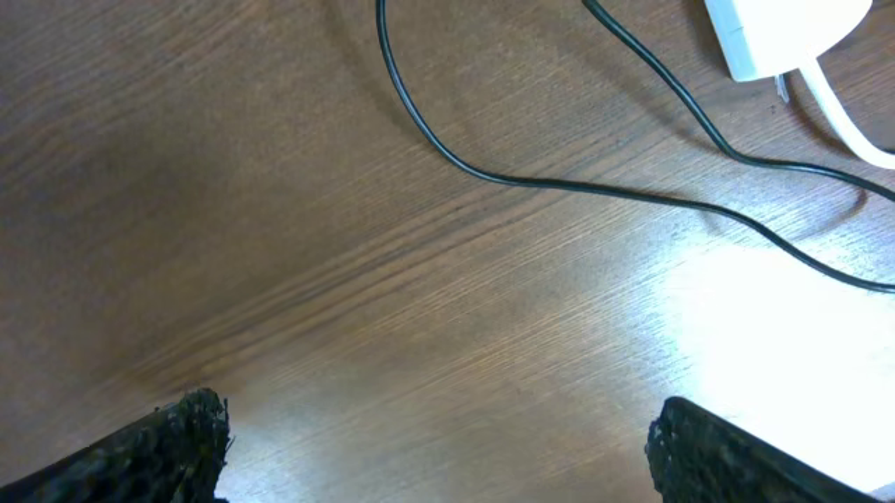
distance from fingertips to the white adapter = 26.3 centimeters
